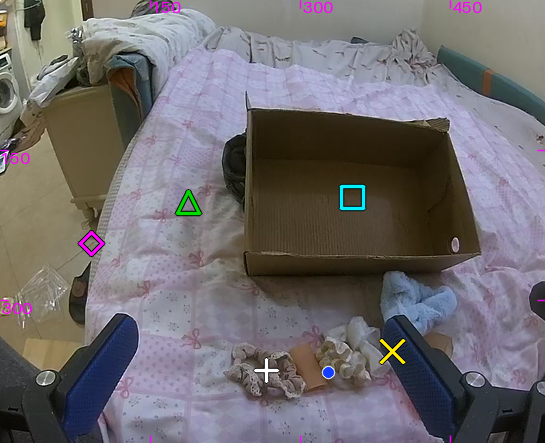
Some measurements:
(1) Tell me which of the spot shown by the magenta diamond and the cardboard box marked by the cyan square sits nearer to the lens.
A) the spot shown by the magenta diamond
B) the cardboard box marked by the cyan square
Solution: B
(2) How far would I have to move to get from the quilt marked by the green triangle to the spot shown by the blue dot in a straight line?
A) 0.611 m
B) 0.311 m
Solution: B
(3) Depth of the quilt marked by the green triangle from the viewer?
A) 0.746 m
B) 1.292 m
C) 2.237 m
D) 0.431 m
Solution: D
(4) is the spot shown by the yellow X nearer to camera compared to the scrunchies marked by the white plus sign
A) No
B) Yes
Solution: B
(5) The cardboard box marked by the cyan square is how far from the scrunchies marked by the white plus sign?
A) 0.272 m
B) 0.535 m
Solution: A
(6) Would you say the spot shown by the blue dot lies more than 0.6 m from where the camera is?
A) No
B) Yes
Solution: A
